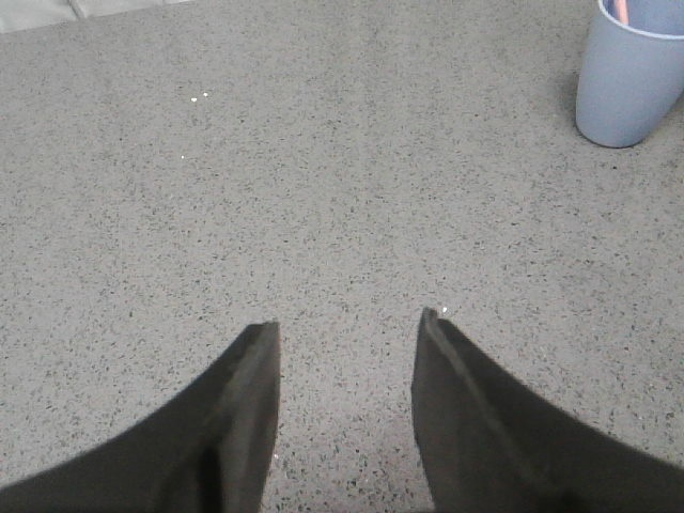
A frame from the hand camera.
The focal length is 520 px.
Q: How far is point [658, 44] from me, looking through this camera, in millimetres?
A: 324 millimetres.
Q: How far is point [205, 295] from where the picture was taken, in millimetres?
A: 362 millimetres.
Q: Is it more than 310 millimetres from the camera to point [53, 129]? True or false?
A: True.
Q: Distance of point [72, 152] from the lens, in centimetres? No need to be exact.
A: 46 centimetres.
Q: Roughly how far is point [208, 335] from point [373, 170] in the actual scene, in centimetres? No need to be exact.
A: 18 centimetres.
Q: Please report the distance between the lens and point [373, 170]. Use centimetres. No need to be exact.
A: 42 centimetres.
